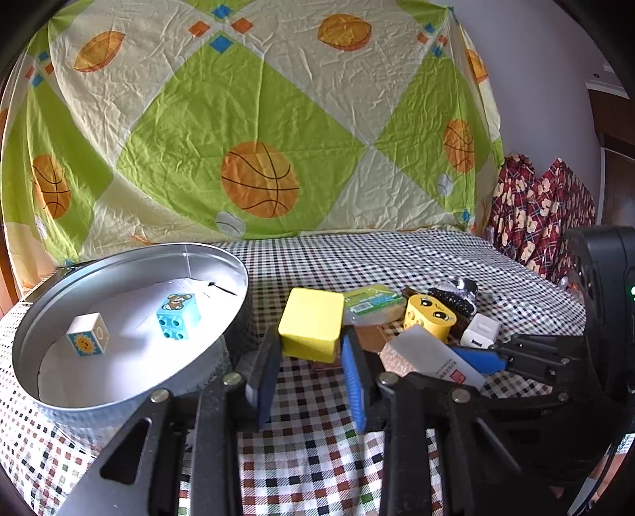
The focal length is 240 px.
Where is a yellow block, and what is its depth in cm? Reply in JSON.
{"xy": [309, 326], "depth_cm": 11.1}
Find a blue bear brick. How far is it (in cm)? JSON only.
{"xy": [177, 316], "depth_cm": 19.7}
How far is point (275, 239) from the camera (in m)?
0.521
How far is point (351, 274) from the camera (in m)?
0.368
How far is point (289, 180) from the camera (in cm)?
46.2
